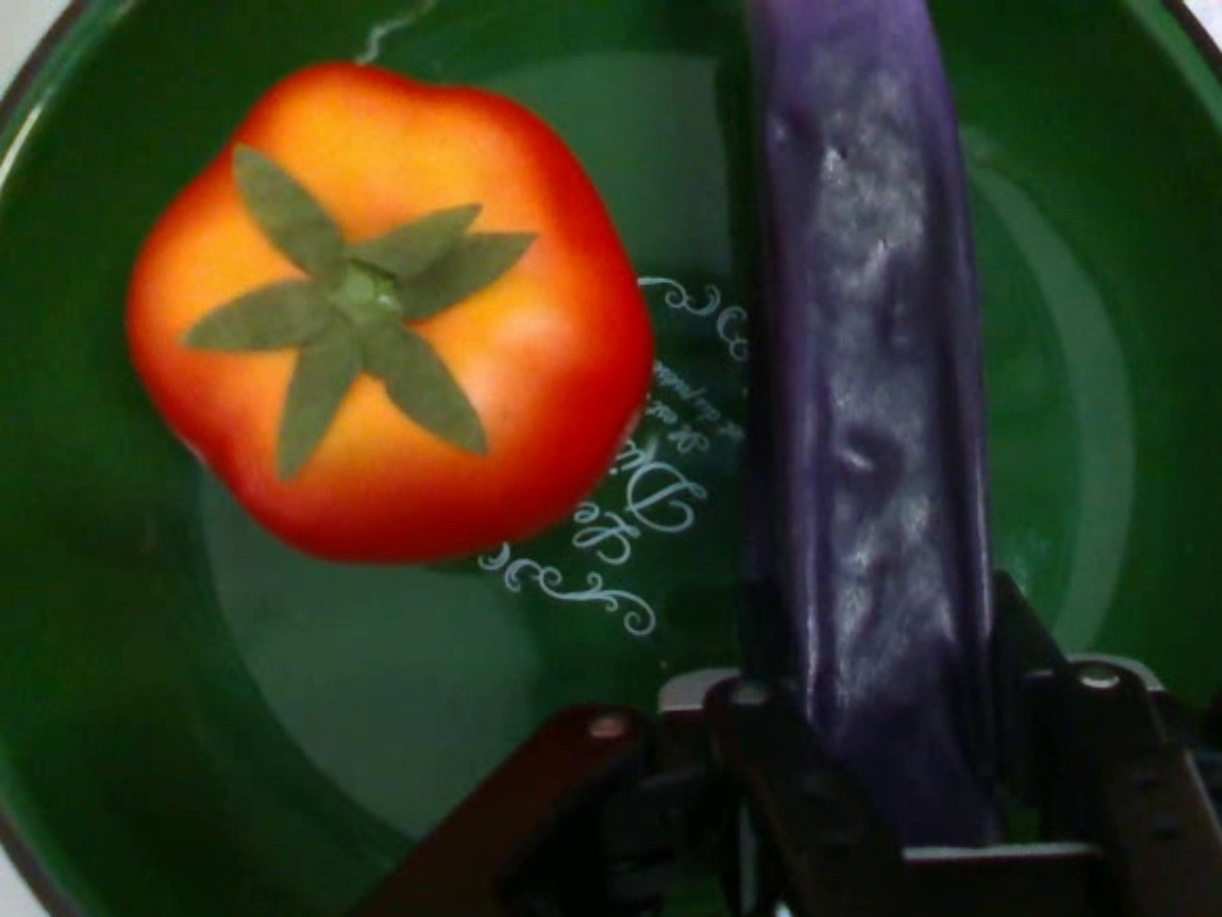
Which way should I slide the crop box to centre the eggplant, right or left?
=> right
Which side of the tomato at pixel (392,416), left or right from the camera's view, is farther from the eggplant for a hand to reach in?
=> left
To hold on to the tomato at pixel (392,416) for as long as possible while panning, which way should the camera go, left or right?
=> left
